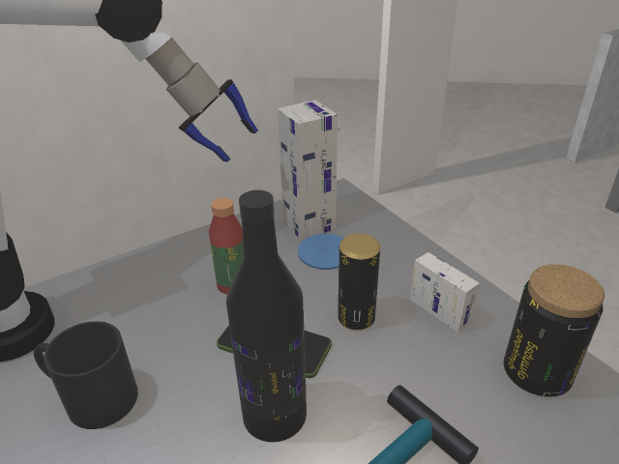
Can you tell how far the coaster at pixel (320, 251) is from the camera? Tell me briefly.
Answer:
Maybe 0.892 m.
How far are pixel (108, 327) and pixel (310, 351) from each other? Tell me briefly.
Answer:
About 0.253 m.
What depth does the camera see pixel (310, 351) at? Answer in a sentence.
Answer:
I'd say 0.711 m.
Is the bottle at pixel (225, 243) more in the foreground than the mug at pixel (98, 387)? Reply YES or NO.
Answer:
NO.
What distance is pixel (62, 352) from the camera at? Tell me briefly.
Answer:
Maybe 0.636 m.
